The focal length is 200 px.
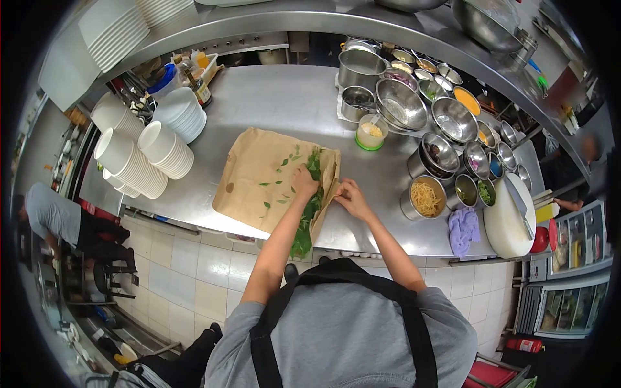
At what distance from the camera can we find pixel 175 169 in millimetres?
575

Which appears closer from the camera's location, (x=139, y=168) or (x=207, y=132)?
(x=139, y=168)

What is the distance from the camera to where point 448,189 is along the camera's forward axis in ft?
1.93

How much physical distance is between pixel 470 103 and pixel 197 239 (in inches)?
82.48

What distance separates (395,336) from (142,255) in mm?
2302

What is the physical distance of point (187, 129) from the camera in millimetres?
593

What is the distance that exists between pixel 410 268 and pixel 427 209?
0.771 ft

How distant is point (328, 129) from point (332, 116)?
2.51 inches

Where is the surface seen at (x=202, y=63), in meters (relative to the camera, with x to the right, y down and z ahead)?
(-0.574, -0.674, 0.702)

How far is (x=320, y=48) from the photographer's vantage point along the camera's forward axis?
1223mm

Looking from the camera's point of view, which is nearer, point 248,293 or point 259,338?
point 259,338

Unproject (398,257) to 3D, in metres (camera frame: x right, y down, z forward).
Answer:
(0.196, 0.143, 0.433)

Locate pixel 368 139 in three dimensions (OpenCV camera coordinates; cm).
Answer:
(17.5, -20.0, 64.7)

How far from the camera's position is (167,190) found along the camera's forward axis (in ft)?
2.08

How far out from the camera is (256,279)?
34.6 cm

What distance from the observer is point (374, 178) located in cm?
67.5

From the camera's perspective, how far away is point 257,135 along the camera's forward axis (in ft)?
2.17

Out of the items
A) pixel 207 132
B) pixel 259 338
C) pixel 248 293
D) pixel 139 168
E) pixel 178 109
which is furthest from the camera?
pixel 207 132

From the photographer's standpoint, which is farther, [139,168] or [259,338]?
[139,168]

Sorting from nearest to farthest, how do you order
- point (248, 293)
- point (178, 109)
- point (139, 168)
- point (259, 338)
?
point (259, 338), point (248, 293), point (139, 168), point (178, 109)

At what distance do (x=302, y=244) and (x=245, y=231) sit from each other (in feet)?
0.59

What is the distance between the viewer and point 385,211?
67.6 cm

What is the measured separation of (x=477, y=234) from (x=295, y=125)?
32.53 inches
